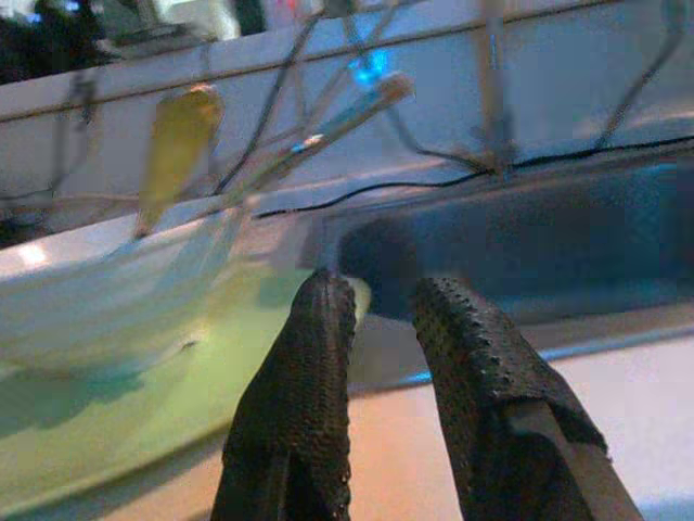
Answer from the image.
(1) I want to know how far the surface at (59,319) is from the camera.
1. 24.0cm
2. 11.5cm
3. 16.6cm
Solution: 3
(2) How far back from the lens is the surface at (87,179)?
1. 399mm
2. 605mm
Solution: 2
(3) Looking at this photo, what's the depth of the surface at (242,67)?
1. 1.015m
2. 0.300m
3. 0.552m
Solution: 3
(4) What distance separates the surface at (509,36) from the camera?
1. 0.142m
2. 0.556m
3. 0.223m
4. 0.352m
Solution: 2
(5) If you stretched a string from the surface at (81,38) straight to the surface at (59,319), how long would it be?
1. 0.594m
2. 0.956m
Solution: 1
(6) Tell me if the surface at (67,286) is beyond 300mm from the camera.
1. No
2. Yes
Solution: 1
